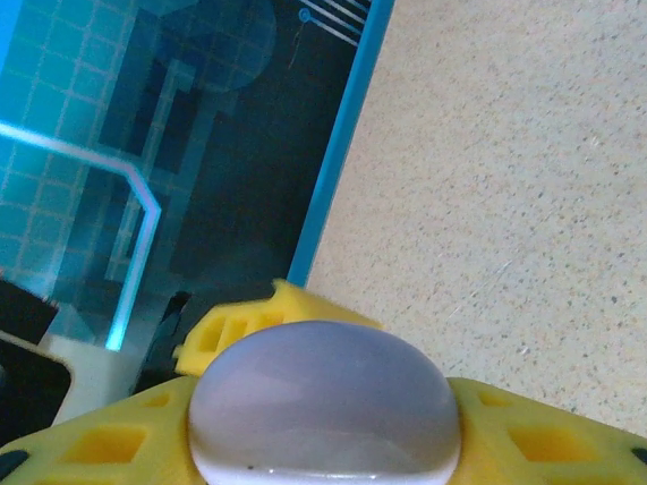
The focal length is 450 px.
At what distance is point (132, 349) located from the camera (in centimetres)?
59.8

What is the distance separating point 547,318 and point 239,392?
294 millimetres

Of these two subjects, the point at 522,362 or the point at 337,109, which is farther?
the point at 337,109

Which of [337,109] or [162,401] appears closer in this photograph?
[162,401]

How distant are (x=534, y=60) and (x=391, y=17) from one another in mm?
288

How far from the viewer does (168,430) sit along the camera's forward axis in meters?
0.069

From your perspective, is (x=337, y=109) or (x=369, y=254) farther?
(x=337, y=109)

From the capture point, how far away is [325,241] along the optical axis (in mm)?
598

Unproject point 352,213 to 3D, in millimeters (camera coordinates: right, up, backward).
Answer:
(37, 37, -562)

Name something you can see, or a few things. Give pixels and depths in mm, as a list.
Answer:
- round greyish-lilac charging case (323,398): 74 mm

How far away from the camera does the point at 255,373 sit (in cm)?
7.7

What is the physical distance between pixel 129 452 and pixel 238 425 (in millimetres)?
18

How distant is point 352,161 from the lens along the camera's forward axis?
1.953ft

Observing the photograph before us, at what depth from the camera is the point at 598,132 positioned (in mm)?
316

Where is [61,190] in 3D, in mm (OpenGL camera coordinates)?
(-319, 63, -533)

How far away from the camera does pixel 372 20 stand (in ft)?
2.195

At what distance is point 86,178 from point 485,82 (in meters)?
0.471

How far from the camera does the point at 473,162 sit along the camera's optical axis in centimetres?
41.1
